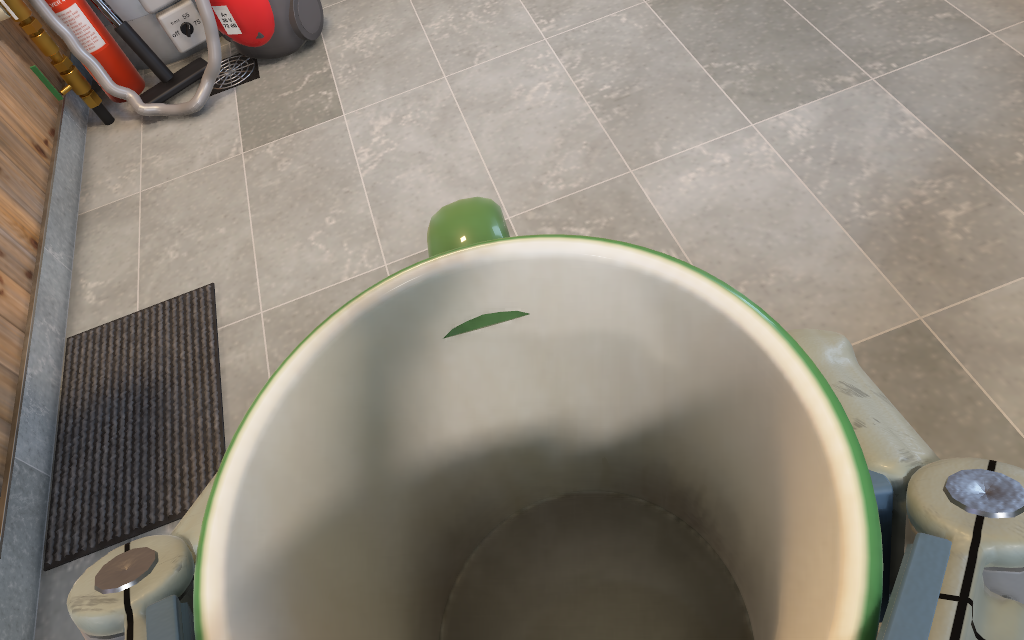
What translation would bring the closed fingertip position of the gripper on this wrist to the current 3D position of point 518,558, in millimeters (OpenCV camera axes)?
(-4, 36, 42)

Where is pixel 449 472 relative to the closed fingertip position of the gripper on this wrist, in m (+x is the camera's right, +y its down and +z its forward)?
(-0.018, 0.011, 0.019)

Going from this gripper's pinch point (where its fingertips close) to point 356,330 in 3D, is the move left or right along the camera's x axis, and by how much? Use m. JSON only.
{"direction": "left", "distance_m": 0.029}

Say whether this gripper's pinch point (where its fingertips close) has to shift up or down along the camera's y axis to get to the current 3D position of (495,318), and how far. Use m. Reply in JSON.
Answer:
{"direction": "up", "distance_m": 0.020}

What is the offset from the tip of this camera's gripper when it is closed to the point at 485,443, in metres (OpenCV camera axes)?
(-0.011, 0.005, 0.020)

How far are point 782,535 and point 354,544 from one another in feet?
0.228

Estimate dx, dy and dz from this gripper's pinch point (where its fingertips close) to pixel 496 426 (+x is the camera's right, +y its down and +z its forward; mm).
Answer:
(-9, 1, 17)

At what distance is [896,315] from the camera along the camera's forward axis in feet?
4.227

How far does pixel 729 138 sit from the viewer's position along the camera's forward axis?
64.04 inches

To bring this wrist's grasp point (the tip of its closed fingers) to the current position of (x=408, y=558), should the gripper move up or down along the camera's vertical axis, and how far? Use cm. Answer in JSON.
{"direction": "down", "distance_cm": 2.8}

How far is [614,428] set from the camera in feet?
0.472

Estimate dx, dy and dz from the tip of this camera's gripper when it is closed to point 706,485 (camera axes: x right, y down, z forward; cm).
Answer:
(3.2, 1.2, 1.3)

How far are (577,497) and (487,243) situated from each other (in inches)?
3.51

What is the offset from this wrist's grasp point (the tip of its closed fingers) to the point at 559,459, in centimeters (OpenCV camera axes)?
(0.5, 1.1, 3.4)

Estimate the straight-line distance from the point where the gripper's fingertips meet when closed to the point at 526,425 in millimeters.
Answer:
20

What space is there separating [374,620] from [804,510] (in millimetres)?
78

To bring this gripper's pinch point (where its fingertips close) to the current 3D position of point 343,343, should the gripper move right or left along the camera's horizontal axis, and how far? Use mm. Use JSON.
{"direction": "left", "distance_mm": 31}

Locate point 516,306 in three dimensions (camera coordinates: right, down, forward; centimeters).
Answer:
(0.1, -0.2, 11.4)

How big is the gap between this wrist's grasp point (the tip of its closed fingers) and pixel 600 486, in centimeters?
5.2

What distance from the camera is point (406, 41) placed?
2.126 metres
